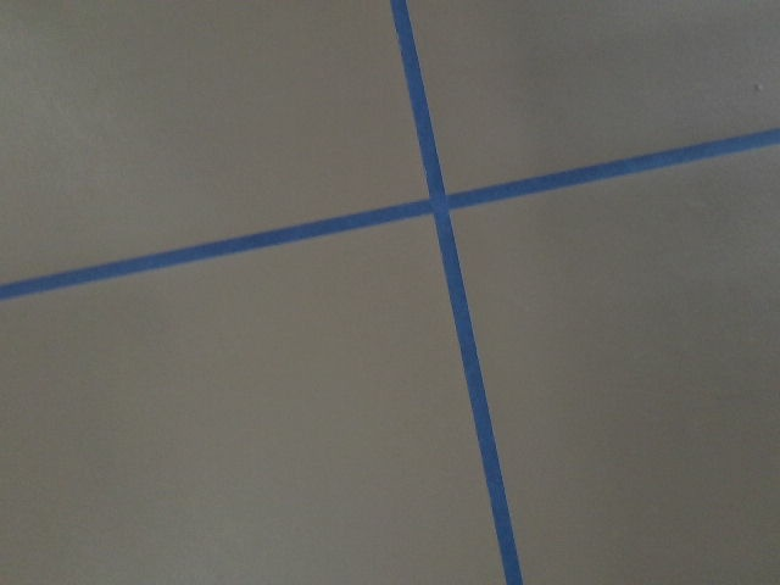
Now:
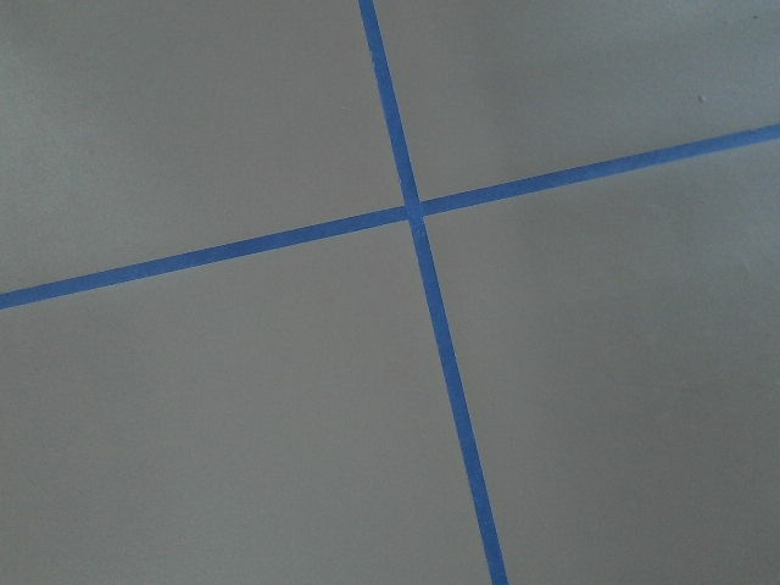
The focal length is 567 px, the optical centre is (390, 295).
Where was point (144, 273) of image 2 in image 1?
[159, 264]
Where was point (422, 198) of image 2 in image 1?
[448, 191]
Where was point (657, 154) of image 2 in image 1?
[704, 147]
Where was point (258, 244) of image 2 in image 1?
[276, 236]
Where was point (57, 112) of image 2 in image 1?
[68, 93]
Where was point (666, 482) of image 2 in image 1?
[693, 494]
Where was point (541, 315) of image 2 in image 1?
[571, 317]
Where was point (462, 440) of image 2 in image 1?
[483, 445]
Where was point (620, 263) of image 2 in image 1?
[658, 265]
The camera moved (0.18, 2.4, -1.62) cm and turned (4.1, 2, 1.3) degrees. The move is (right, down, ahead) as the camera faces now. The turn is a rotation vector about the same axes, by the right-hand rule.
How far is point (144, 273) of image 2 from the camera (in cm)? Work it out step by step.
In image 1: (159, 264)
Lens distortion: small
Corrected for the turn = (159, 264) rotated by (-4.1, -2, -1.3) degrees = (136, 310)
Disparity in y = 310 - 273 = 37 px
Pixels from centre = 310 - 295 = 15 px
Depth = (focal length · move down - pixels from centre · move ahead) / disparity = (567 · 2.4 - 15 · (-1.62)) / 37 = (1360.8 - (-24.3)) / 37 = 1385.1 / 37 = 37.4 cm
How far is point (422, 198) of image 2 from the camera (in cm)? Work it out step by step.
In image 1: (448, 191)
Lens distortion: small
Corrected for the turn = (448, 191) rotated by (-4.1, -2, -1.3) degrees = (426, 232)
Disparity in y = 232 - 198 = 34 px
Pixels from centre = 232 - 295 = -63 px
Depth = (focal length · move down - pixels from centre · move ahead) / disparity = (567 · 2.4 - (-63) · (-1.62)) / 34 = (1360.8 - 102.06) / 34 = 1258.74 / 34 = 37.0 cm
